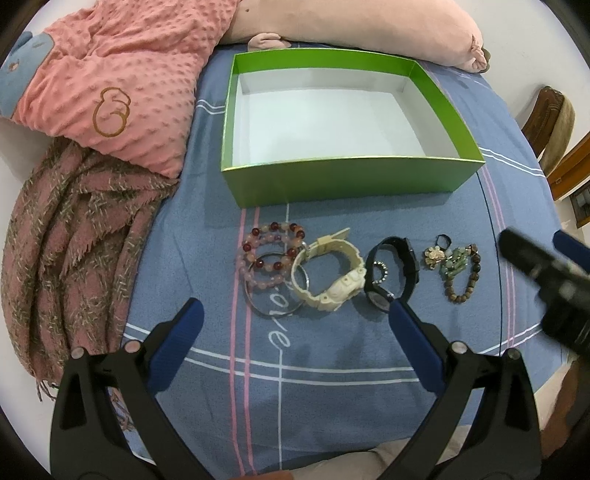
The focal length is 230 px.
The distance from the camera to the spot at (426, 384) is 6.4 cm.
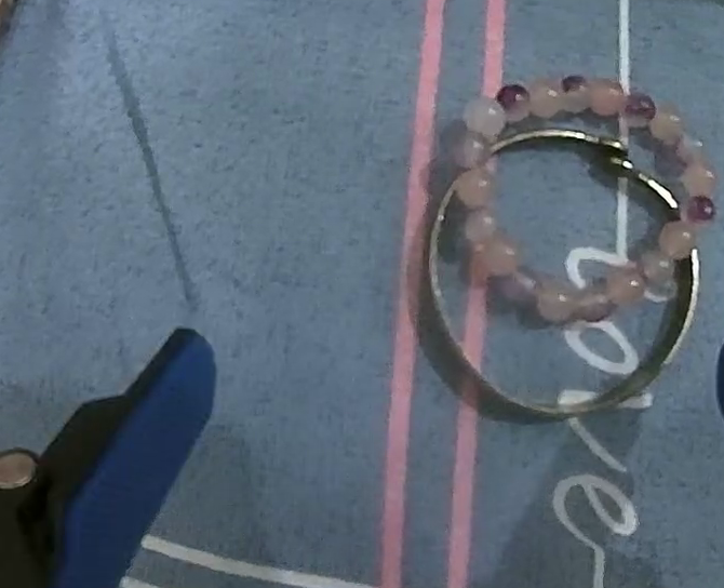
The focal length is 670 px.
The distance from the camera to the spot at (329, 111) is 14.1 cm.
